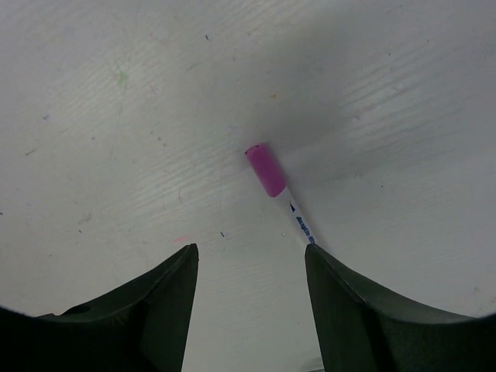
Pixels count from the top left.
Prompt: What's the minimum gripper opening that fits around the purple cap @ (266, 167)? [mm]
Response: 14 millimeters.

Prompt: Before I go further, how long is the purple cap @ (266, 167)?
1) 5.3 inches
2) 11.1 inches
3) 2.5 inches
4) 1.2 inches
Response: 4)

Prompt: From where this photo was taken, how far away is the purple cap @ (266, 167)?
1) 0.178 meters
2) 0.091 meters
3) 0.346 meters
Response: 1)

